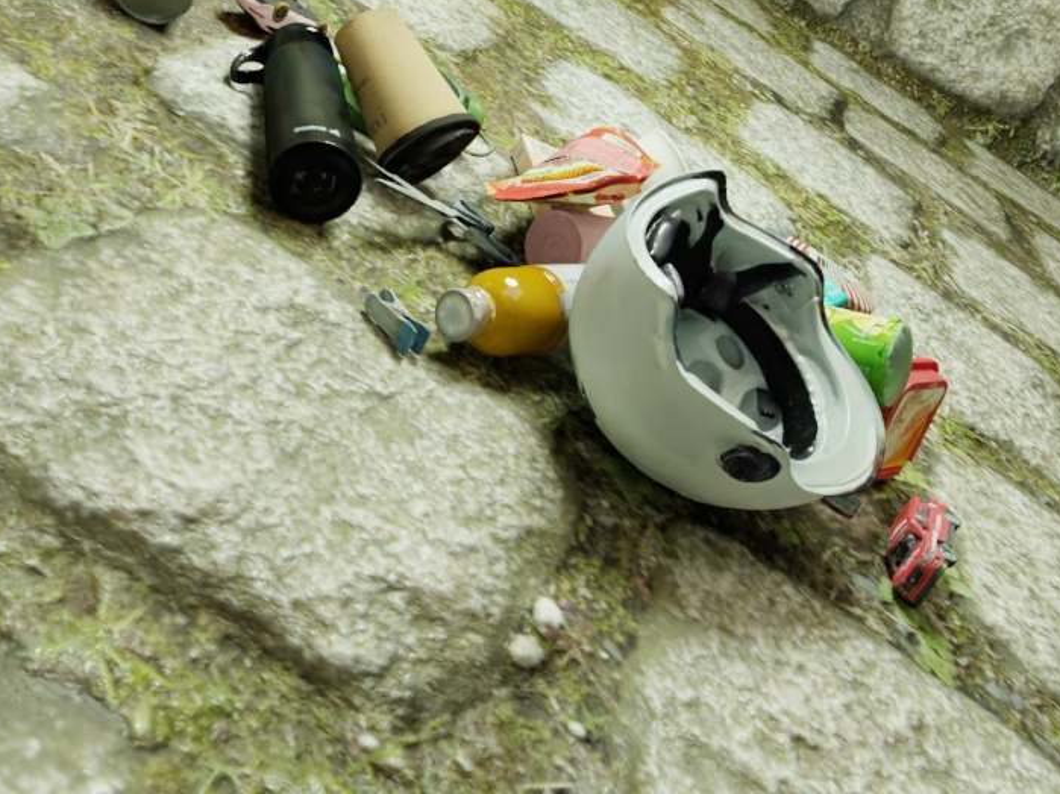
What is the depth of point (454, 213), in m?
1.108
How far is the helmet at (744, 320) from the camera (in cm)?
100.2
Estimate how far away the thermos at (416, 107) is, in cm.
116.8
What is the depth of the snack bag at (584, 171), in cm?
119.3
